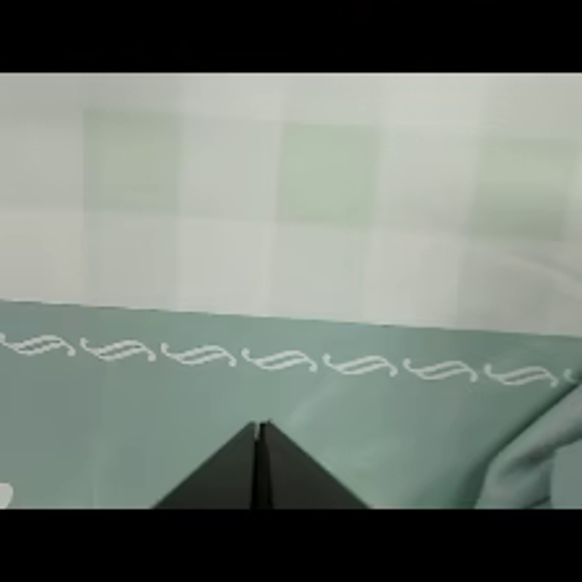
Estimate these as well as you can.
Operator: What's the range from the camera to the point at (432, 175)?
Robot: ~25.3 cm.
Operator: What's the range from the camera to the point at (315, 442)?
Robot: ~28.4 cm.
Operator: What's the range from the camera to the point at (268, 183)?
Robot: ~25.4 cm.
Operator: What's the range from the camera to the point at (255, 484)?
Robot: ~17.8 cm.
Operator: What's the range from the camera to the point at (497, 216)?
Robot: ~25.8 cm.
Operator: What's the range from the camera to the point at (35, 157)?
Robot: ~24.9 cm.
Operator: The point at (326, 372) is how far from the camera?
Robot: ~27.5 cm.
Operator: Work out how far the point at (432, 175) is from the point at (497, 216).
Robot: ~3.4 cm.
